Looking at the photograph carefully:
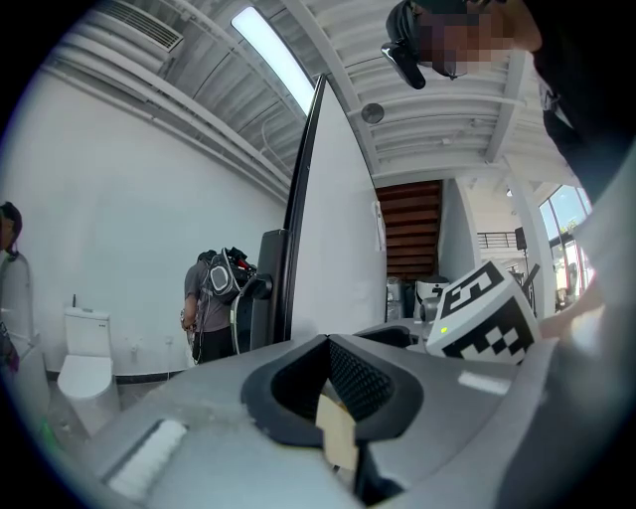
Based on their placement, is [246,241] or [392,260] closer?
[246,241]

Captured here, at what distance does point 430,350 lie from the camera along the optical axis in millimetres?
72

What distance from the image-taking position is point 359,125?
1.12 meters

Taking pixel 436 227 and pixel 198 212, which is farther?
pixel 436 227

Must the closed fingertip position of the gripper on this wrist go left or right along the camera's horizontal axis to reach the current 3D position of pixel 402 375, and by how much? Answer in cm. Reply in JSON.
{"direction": "right", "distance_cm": 2.7}

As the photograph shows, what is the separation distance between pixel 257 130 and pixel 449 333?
2008 millimetres

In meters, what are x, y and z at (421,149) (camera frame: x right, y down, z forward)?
(1.139, -1.221, 1.296)

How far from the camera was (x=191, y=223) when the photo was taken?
1089mm

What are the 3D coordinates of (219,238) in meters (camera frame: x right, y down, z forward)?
(-1.029, -0.190, 1.333)

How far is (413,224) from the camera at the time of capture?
7.314 feet

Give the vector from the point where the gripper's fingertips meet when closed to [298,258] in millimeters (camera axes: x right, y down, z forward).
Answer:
(-35, -51, 63)

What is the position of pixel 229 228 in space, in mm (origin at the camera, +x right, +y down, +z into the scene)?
(-984, -307, 1437)

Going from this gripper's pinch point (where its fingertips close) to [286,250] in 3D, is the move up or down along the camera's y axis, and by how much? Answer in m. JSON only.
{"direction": "up", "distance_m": 0.060}

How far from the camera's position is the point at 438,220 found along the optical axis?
190.4 centimetres

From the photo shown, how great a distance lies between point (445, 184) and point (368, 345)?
2.33 m

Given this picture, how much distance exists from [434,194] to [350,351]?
249.1 cm

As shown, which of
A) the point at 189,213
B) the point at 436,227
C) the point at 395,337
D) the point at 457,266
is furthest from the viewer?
the point at 436,227

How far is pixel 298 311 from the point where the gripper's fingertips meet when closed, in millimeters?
67

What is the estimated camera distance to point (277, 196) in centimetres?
205.3

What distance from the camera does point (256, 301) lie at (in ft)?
0.44

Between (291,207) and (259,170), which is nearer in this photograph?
(291,207)

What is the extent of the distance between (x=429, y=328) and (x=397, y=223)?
2523mm

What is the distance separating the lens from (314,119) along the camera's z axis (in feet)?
0.71

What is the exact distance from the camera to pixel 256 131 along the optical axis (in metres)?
1.28

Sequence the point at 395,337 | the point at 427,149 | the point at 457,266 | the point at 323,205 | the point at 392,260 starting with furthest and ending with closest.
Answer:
the point at 392,260
the point at 457,266
the point at 427,149
the point at 323,205
the point at 395,337

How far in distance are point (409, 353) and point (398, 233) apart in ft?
8.77

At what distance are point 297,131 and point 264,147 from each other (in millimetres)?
433
